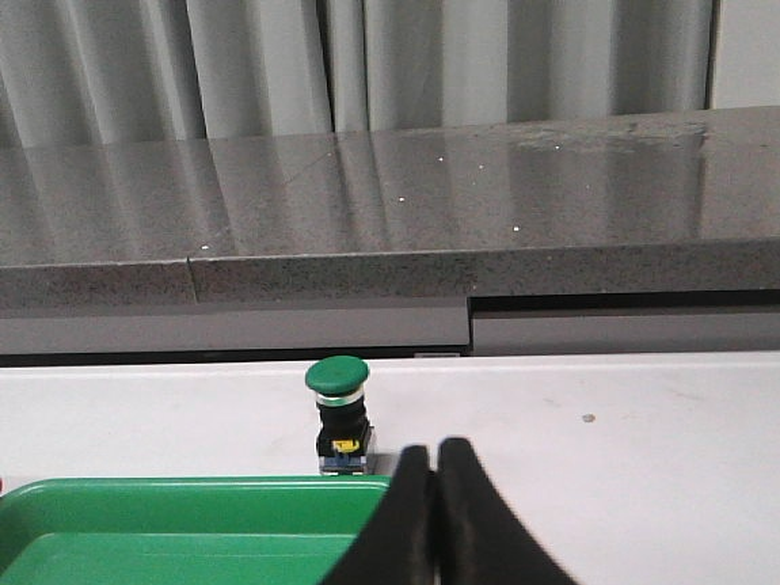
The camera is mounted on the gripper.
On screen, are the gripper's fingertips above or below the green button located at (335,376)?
below

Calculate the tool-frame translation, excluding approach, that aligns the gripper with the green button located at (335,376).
left 2.4 inches / down 4.1 inches

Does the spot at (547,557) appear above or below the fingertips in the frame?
below

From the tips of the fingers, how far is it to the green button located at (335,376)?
~11.2 inches

